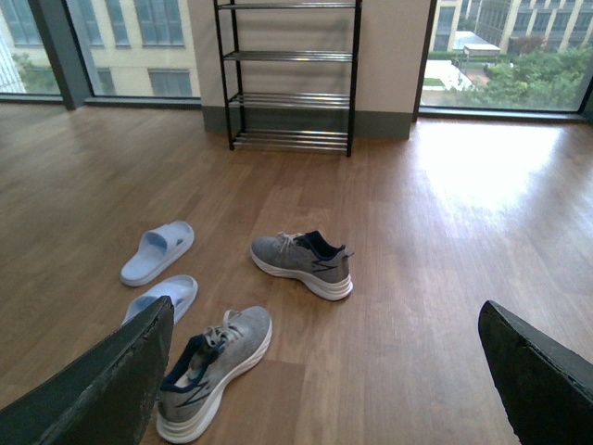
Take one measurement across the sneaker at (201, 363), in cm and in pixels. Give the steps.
Actual span ≈ 8.9 cm
Edges: (185, 350), (227, 384)
Span in the image = √((227 - 185)² + (384 - 350)²) = 54 px
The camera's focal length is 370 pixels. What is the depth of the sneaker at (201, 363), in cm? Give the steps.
Depth = focal length · actual span / span in the image = 370 · 8.9 / 54 = 61.0 cm
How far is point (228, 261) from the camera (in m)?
0.933
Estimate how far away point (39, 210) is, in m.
1.171
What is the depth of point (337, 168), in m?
1.435
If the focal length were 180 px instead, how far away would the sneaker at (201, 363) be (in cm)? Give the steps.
Depth = focal length · actual span / span in the image = 180 · 8.9 / 54 = 29.7 cm
